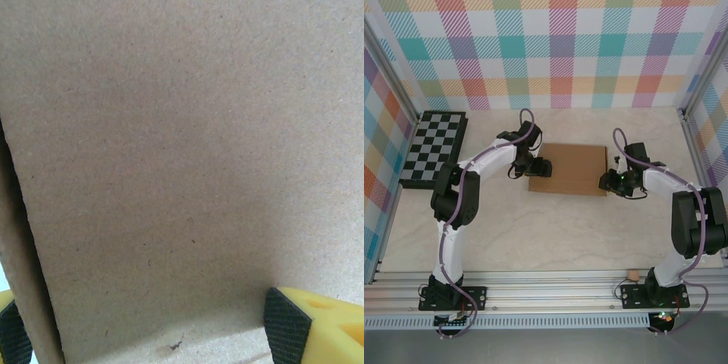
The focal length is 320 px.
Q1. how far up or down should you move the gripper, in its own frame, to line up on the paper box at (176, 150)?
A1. up: 0.047 metres

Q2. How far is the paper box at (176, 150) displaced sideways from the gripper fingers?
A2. right: 0.006 metres

